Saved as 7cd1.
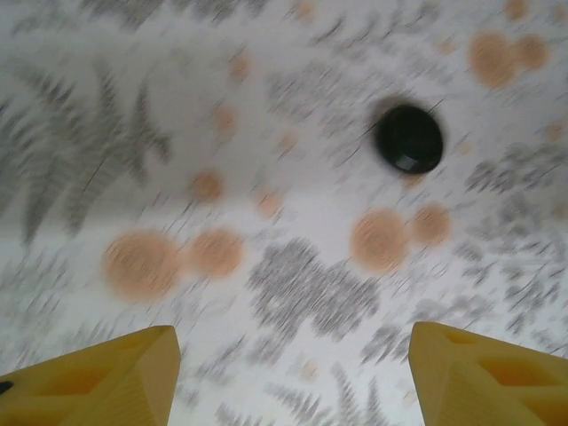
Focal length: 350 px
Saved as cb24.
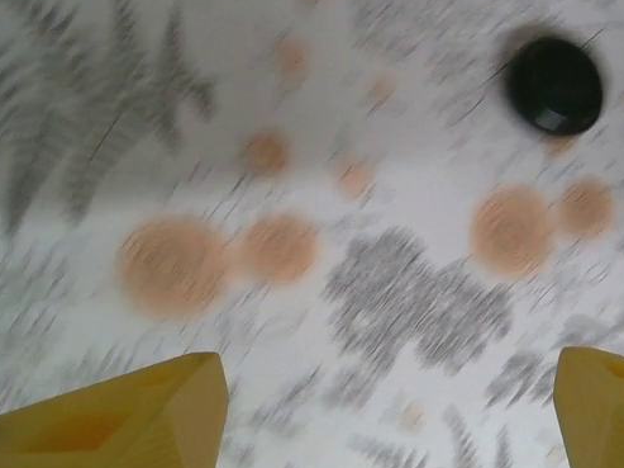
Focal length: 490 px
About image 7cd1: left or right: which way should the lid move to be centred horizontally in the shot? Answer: left
